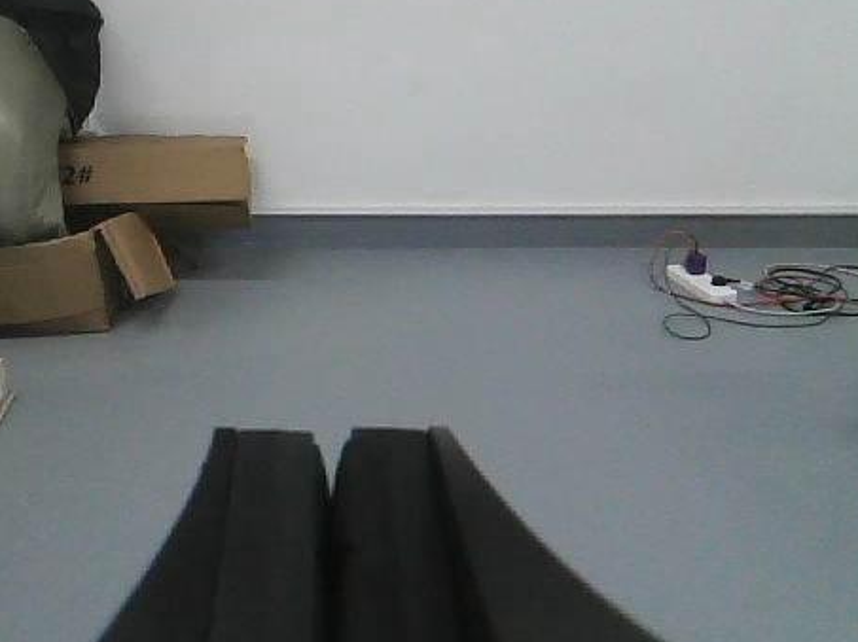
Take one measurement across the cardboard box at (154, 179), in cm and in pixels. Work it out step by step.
Actual span: about 23.2 cm
Opposite edges: (154, 137), (154, 226)
Apparent span = 226 - 137 = 89 px
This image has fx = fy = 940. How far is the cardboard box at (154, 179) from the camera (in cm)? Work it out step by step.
Distance = focal length * actual span / apparent span = 940 * 23.2 / 89 = 245.0 cm
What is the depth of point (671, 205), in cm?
269.4
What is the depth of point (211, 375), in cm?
203.0
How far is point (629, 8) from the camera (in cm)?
249.4
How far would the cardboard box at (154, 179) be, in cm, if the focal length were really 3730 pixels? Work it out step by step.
Distance = focal length * actual span / apparent span = 3730 * 23.2 / 89 = 972.3 cm
